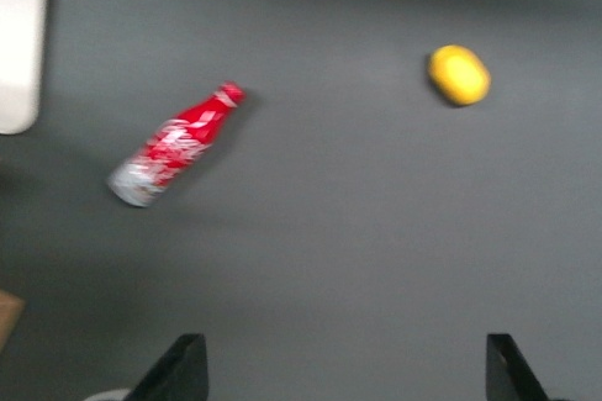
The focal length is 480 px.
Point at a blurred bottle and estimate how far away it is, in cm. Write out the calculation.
Position in the image: (174, 144)
Edges: (119, 199), (238, 87)
Apparent span = sqrt((238 - 119)**2 + (199 - 87)**2) = 163 px
Actual span ~ 20.1 cm
Distance = focal length * actual span / apparent span = 480 * 20.1 / 163 = 59.2 cm
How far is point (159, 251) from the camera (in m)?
0.62
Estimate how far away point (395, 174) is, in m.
0.63
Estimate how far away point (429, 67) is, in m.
0.62
